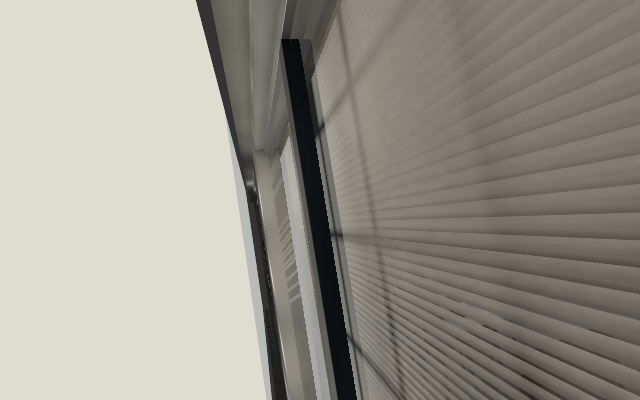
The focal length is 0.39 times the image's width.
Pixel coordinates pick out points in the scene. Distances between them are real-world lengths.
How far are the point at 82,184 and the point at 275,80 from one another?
80.6cm

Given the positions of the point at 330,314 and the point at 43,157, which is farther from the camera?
the point at 330,314

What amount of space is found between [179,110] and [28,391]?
49.6cm

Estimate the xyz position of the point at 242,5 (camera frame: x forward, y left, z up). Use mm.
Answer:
(750, 217, 544)

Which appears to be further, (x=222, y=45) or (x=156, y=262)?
(x=222, y=45)

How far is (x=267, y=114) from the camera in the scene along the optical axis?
4.137 feet

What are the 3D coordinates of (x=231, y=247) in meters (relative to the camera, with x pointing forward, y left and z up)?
(1.147, 0.379, -0.203)

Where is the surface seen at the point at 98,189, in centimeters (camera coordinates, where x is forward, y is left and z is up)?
(20.0, 16.5, 0.8)

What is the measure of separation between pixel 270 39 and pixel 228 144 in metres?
1.50

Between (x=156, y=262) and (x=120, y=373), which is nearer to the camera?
(x=120, y=373)

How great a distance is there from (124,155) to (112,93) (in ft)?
0.19

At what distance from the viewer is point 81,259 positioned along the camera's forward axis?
0.17 metres

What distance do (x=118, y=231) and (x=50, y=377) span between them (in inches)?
4.39

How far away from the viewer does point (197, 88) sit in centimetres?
81.7

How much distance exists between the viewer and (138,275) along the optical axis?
24.4cm

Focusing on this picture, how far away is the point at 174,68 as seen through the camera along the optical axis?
52.9 cm

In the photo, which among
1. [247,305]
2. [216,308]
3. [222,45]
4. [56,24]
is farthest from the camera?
[247,305]

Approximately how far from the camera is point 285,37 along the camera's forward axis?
68.6 cm

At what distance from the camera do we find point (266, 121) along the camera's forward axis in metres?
1.35

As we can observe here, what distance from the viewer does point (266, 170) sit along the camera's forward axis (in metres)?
1.87

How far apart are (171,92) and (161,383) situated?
0.44m

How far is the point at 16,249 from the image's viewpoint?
0.12 meters

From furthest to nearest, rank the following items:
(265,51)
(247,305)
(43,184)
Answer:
(247,305)
(265,51)
(43,184)
